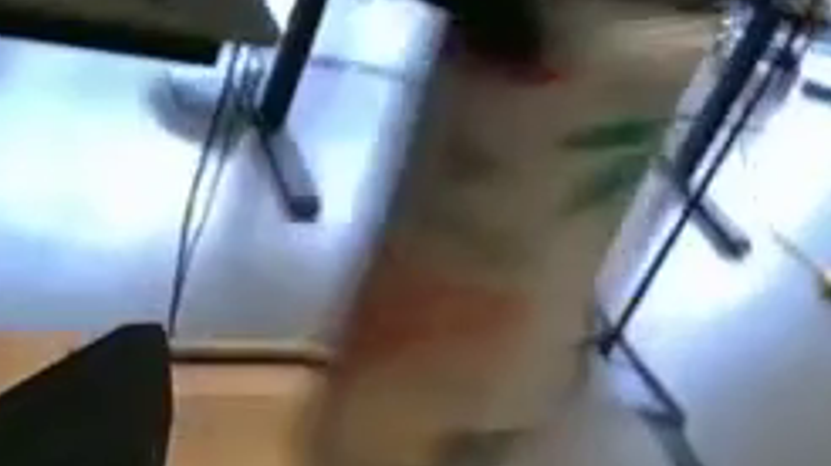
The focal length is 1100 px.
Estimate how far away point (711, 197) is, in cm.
353.6
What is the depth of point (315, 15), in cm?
275.5
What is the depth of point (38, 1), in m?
0.869
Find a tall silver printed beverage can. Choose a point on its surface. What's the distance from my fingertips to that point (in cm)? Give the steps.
Where the fingertips would meet: at (559, 366), depth ~ 10.9 cm
Tall silver printed beverage can: at (535, 136), depth ~ 20.3 cm
Forward = object depth - fingertip depth = 20.3 - 10.9 = 9.4 cm
Right of the fingertips ~ 0.5 cm
Down from the fingertips ~ -2.7 cm
Total distance = sqrt(forward**2 + right**2 + down**2) = sqrt(9.4**2 + 0.5**2 + (-2.7)**2) = 9.8 cm
